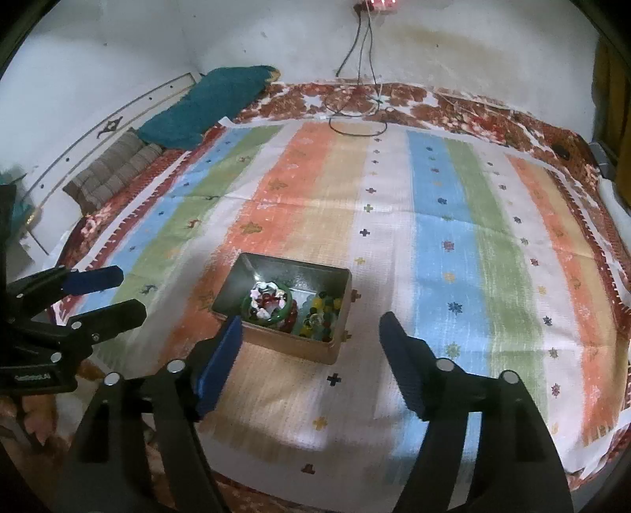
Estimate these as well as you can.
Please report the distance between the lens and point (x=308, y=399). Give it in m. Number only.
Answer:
0.233
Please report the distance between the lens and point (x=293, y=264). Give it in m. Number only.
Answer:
0.286
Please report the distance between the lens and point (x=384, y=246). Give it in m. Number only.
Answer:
0.363
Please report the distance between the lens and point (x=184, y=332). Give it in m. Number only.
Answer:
0.292
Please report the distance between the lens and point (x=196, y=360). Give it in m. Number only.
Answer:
0.076
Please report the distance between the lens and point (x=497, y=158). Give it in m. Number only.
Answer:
0.520
